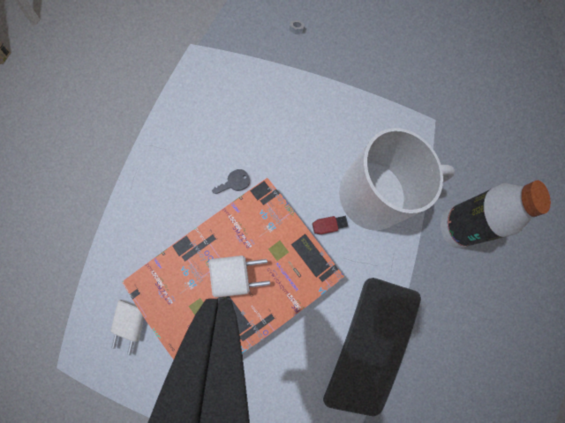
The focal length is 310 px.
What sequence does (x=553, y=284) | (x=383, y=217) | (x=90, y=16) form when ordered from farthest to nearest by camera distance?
(x=90, y=16), (x=553, y=284), (x=383, y=217)

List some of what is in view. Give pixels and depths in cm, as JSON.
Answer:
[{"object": "charger", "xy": [232, 276], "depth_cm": 24.9}, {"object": "key", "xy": [234, 181], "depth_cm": 32.0}, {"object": "mug", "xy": [395, 178], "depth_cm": 33.6}, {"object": "phone", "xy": [372, 348], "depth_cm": 28.7}, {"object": "book", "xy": [235, 234], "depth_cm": 27.6}, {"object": "bottle", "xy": [494, 213], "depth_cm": 23.9}]

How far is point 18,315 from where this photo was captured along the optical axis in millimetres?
950

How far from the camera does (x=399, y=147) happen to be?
0.952 feet

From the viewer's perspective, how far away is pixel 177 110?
0.339 m

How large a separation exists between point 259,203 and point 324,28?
0.291 meters

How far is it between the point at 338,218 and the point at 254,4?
13.56 inches

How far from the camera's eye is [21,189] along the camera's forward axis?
1.079 meters

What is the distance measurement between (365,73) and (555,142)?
387 mm

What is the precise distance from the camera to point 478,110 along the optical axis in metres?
0.383

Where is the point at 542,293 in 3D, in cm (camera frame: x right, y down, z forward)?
(38.0, 11.8, 32.7)

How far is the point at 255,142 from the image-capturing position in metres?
0.337

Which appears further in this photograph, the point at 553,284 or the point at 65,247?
the point at 65,247

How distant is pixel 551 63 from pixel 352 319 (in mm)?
712

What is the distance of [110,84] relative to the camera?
123.5 centimetres

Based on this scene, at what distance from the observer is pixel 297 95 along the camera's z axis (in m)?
0.356

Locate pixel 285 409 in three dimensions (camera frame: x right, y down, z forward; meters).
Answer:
(0.006, 0.204, 0.273)

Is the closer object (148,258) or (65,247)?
(148,258)
